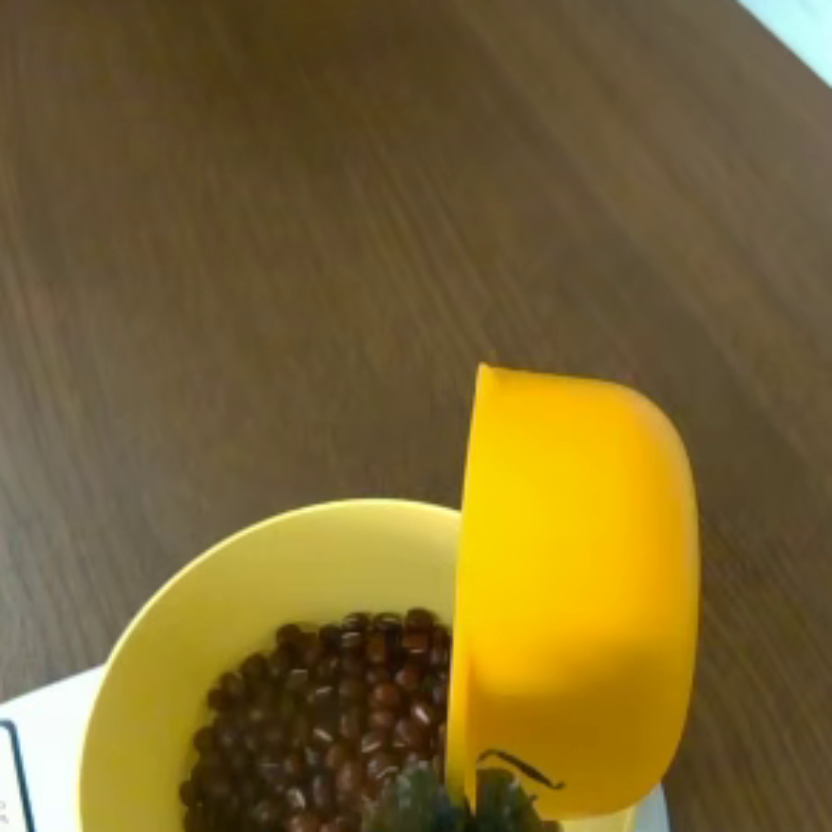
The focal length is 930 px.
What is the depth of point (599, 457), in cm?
11.9
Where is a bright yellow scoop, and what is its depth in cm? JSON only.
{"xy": [574, 656], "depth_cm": 10.7}
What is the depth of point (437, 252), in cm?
40.4
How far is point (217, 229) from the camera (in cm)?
41.3
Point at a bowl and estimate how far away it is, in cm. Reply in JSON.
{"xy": [351, 557], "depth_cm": 24.1}
